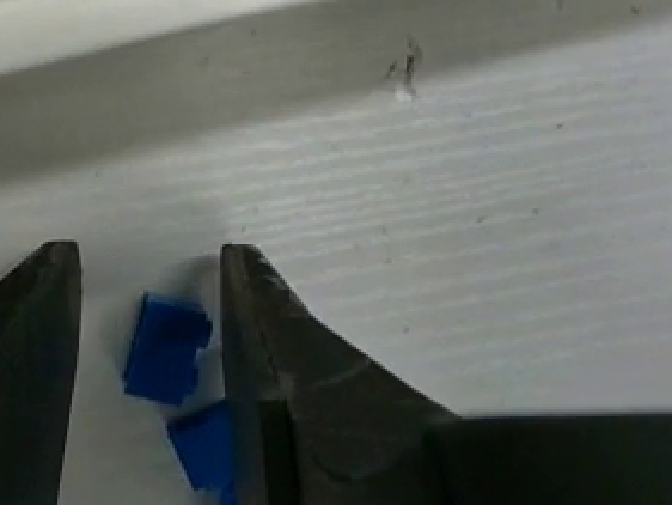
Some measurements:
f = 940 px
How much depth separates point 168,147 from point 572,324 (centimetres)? approx. 2.3 cm
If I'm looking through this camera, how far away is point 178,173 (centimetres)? approx. 15.1 cm
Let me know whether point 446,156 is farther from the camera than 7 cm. yes
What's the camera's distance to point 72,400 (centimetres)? approx. 15.1 cm
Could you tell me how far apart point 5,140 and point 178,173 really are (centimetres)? approx. 2.8 cm
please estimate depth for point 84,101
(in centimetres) approx. 14.5 cm
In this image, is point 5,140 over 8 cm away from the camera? yes
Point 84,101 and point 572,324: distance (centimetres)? approx. 9.3 cm
